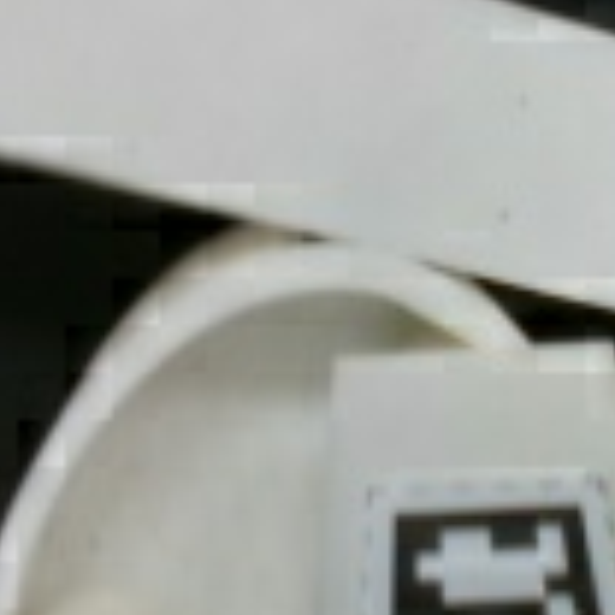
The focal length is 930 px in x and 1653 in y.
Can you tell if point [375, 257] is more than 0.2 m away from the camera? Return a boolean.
False
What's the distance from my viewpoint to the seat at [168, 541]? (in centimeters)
14.3 cm
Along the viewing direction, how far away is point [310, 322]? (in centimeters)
14.0 cm
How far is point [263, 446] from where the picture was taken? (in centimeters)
14.4 cm
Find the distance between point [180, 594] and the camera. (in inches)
5.7 in
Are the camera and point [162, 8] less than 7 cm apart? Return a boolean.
False
